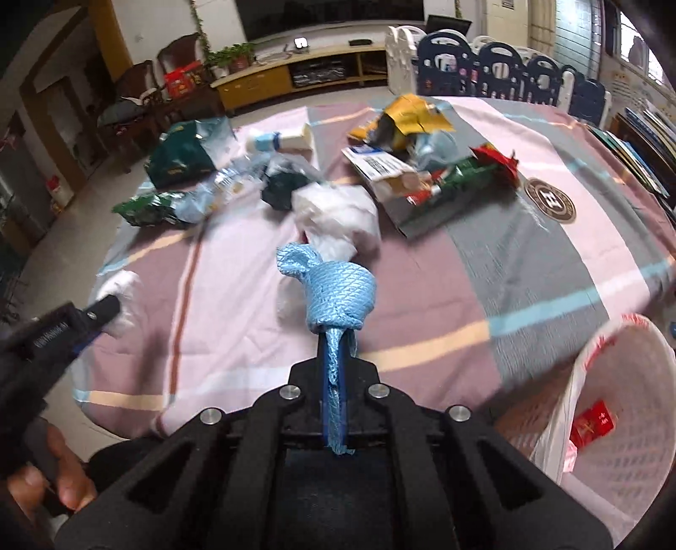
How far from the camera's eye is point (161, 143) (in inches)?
12.88

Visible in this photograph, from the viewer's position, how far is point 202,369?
187 mm

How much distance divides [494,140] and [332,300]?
0.393 metres

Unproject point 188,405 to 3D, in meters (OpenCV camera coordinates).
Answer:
(-0.113, 0.100, 0.158)

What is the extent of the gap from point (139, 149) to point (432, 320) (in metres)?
3.215

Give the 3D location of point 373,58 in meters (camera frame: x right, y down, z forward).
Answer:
(0.321, -1.808, 1.607)

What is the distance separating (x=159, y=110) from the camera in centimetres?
157.7

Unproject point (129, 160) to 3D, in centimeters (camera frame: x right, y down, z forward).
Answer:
(-222.9, -123.5, 195.6)

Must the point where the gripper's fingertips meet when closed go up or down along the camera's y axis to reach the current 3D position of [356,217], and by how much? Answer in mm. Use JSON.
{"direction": "up", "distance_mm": 78}

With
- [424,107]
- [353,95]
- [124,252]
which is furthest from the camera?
[353,95]

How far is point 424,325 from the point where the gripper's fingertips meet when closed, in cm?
8.4

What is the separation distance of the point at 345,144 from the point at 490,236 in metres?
0.237

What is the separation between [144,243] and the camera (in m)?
0.299

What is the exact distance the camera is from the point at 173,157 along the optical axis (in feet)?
1.087

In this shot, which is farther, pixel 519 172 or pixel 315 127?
pixel 315 127

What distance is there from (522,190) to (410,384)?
0.267m

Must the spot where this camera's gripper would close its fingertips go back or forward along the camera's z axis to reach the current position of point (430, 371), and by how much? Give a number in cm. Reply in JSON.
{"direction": "forward", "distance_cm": 3.2}

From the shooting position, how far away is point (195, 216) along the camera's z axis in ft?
0.853

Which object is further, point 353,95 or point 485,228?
point 353,95

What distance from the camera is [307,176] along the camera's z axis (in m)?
0.249

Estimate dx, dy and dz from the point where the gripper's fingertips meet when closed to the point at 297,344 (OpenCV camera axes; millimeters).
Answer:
(-29, 15, 59)

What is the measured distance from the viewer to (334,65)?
1642 mm

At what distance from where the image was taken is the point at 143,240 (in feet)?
0.996

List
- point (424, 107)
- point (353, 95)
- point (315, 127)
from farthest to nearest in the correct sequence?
point (353, 95) > point (315, 127) > point (424, 107)

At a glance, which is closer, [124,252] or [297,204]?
[297,204]

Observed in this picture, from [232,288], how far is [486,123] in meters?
0.478
